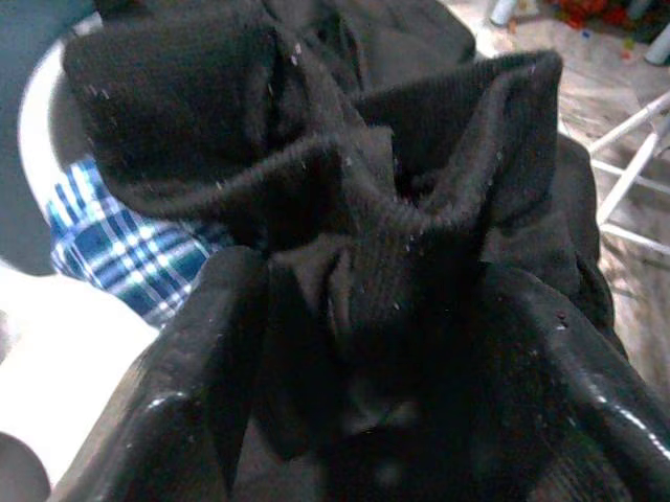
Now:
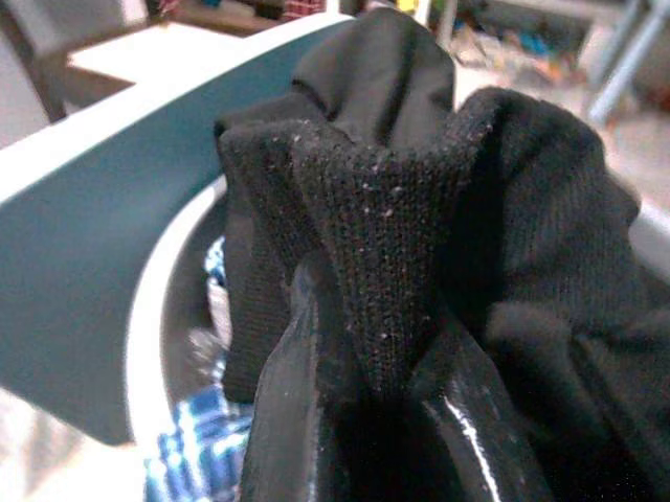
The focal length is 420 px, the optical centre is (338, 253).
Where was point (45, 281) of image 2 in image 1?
out of view
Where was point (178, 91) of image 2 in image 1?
out of view
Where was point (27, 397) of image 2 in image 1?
out of view
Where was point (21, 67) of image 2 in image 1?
out of view
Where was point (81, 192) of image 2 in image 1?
out of view
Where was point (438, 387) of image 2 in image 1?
on the gripper
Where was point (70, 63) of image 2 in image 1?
out of view
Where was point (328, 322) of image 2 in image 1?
on the gripper
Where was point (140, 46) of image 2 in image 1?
out of view
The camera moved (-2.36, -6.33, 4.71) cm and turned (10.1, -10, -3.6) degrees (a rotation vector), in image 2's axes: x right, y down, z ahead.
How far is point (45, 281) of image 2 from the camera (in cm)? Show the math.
Same point in image 1: out of view, so can't triangulate
Depth by eye ≈ 19.3 cm
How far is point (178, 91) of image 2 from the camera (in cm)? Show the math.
Same point in image 1: out of view, so can't triangulate
Depth by eye ≈ 23.3 cm
